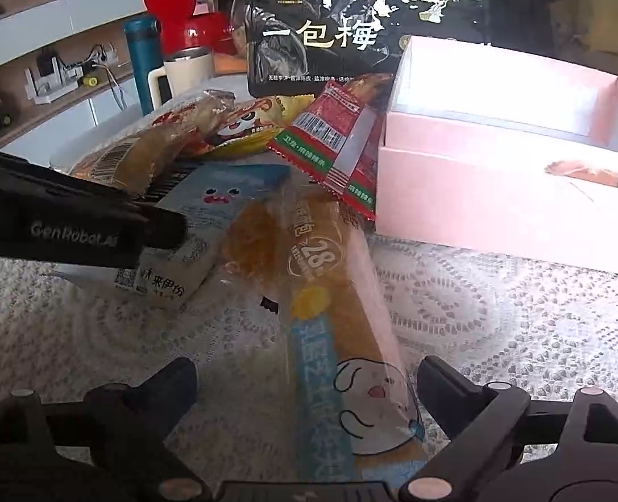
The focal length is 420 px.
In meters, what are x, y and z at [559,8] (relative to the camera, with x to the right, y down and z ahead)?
(1.175, -1.151, 1.502)

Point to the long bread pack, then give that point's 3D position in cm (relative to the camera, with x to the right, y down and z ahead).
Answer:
(334, 310), at (0.9, 2.1, 14.7)

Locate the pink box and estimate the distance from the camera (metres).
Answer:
(544,197), 0.179 metres

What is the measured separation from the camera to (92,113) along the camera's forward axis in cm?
181.7

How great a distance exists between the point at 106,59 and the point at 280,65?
7.458 feet

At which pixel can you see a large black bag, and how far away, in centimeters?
[363, 9], 35.3 centimeters

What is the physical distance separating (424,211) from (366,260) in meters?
0.055

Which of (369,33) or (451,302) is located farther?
(369,33)

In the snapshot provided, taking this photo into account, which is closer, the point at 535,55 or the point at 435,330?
the point at 435,330

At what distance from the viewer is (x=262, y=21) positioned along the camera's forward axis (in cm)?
37.7

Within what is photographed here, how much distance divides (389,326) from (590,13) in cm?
175.6

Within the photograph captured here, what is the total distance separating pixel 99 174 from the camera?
0.241 m

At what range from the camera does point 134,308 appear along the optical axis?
0.196 meters

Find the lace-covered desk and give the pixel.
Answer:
(555, 334)

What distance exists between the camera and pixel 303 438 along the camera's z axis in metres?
0.115

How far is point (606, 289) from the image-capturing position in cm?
18.2

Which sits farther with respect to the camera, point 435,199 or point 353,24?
point 353,24

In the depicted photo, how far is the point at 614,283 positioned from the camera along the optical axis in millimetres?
185

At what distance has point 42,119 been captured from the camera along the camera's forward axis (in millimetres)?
1586

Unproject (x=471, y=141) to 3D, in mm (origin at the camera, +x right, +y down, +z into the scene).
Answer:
(74, -50, 180)

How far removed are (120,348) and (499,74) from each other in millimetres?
346
